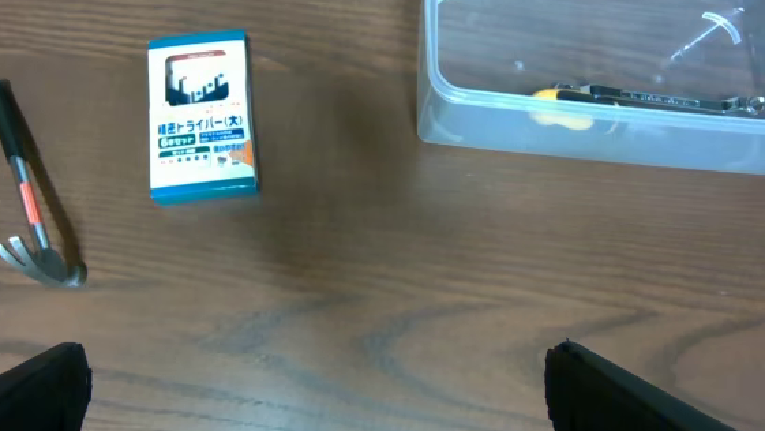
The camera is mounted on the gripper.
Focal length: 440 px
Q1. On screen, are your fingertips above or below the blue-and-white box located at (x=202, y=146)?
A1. In the photo, the fingertips are below the blue-and-white box located at (x=202, y=146).

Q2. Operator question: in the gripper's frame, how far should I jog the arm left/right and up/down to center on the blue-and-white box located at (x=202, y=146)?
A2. Aligning the claw with the blue-and-white box located at (x=202, y=146) in the gripper's frame takes 9.5 cm left and 3.2 cm down.

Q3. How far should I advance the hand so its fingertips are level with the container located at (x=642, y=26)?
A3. The forward distance from the fingertips along the gripper's axis to the container located at (x=642, y=26) is 34.8 cm.

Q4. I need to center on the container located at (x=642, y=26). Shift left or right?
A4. To reach the container located at (x=642, y=26), the hand has to go right.

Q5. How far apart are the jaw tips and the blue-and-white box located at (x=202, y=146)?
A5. Straight-line range from the fingertips to the blue-and-white box located at (x=202, y=146): 26.2 cm.

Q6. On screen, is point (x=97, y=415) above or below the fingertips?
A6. In the picture, point (x=97, y=415) is below the fingertips.

